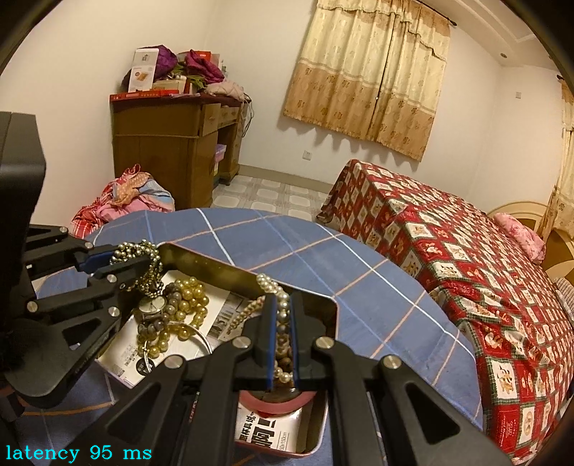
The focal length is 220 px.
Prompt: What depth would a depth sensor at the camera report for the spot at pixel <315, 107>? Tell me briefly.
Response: 68.2 inches from the camera.

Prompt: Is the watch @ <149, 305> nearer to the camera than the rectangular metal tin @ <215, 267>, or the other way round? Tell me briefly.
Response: Should be the watch.

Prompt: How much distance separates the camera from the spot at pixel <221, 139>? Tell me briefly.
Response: I'd say 63.8 inches.

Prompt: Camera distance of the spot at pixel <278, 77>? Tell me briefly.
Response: 63.9 inches.

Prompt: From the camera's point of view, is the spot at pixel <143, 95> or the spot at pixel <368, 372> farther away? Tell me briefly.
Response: The spot at pixel <143, 95> is further.

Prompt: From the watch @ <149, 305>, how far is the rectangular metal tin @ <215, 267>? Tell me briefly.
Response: About 3.2 inches, straight-line.

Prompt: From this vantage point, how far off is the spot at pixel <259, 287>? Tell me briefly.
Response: Depth: 8.8 inches.

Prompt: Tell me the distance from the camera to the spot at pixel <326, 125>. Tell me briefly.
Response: Around 71.1 inches.

